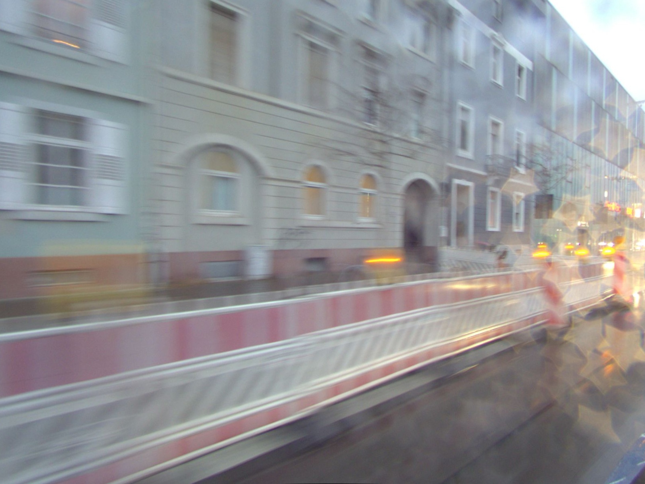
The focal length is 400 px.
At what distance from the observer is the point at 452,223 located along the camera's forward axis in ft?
60.7

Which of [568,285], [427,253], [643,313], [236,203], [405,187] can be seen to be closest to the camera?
[568,285]

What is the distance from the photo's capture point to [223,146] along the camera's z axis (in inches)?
436

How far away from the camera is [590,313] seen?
970cm

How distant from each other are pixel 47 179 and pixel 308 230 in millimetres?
6923

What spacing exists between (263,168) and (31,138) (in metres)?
5.45

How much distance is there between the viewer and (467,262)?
13.5 m

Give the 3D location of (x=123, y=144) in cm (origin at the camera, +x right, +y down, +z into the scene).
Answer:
(-453, -214, 924)

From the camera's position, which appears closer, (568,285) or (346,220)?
(568,285)

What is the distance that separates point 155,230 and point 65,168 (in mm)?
2247

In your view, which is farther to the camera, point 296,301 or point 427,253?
point 427,253

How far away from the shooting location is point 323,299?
8961 millimetres

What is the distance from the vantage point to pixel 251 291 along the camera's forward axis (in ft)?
31.1

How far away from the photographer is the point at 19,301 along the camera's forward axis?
7683 mm

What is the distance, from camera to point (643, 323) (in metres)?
9.12

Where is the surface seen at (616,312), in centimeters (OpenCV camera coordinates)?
(710, 163, 948)

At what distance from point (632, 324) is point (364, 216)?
336 inches

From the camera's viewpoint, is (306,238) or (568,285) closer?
(568,285)

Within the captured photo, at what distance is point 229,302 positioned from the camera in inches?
318

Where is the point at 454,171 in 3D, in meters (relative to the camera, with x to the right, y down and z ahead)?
(6.31, -3.24, 18.81)

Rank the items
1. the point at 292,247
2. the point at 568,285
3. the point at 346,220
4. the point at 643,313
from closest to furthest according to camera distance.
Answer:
the point at 568,285 → the point at 643,313 → the point at 292,247 → the point at 346,220

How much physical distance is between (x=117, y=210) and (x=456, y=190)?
16.4m

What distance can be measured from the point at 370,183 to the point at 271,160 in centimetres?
511
